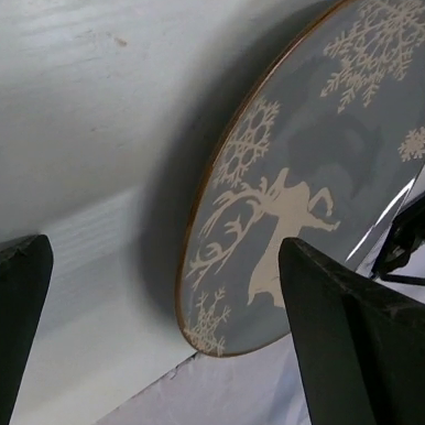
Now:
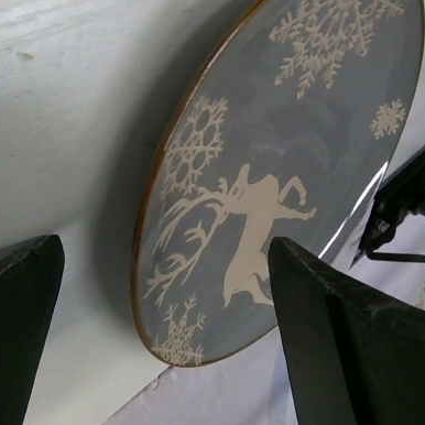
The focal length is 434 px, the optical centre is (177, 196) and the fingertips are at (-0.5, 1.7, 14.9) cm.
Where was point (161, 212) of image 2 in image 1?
[211, 200]
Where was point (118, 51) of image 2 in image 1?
[193, 47]
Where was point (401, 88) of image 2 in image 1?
out of view
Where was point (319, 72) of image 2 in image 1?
[360, 90]
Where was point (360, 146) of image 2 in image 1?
[387, 167]
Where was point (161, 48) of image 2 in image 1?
[228, 51]
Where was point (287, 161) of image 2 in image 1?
[321, 171]
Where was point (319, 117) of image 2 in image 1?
[354, 133]
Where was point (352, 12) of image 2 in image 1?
[396, 38]
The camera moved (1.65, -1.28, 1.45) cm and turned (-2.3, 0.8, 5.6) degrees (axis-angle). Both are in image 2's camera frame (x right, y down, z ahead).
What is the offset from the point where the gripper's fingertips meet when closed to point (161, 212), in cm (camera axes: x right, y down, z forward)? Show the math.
Same point in image 1: (211, 200)
Lens distortion: small
With the camera's turn undone = (211, 200) rotated by (2.3, -0.8, -5.6) degrees = (204, 180)
Disparity in x = 204 - 161 = 43 px
Pixels from centre = 204 - 177 = 27 px
Depth = (focal length * move right - pixels from centre * move ahead) / disparity = (434 * 1.65 - 27 * 1.45) / 43 = (716.1 - 39.15) / 43 = 676.95 / 43 = 15.7 cm
Right of the camera = (x - centre x) * depth / focal length = (161 - 177) * 15.7 / 434 = -0.6 cm
Down from the camera = (y - centre y) * depth / focal length = (212 - 196) * 15.7 / 434 = 0.6 cm
Offset = (right, down, depth) - fingertips = (-0.6, 0.6, 15.7) - (-0.5, 1.7, 14.9) = (-0.1, -1.1, 0.8) cm
Would closing now pinch that exact spot? maybe
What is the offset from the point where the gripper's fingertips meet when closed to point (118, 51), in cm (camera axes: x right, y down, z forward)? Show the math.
Same point in image 1: (193, 47)
Lens distortion: small
With the camera's turn undone = (193, 47) rotated by (2.3, -0.8, -5.6) degrees = (171, 27)
Disparity in x = 171 - 118 = 53 px
Pixels from centre = 171 - 177 = -6 px
Depth = (focal length * move right - pixels from centre * move ahead) / disparity = (434 * 1.65 - (-6) * 1.45) / 53 = (716.1 - (-8.7)) / 53 = 724.8 / 53 = 13.7 cm
Right of the camera = (x - centre x) * depth / focal length = (118 - 177) * 13.7 / 434 = -1.9 cm
Down from the camera = (y - centre y) * depth / focal length = (51 - 196) * 13.7 / 434 = -4.6 cm
Offset = (right, down, depth) - fingertips = (-1.9, -4.6, 13.7) - (-0.5, 1.7, 14.9) = (-1.4, -6.3, -1.2) cm
Would closing now pinch that exact spot? no
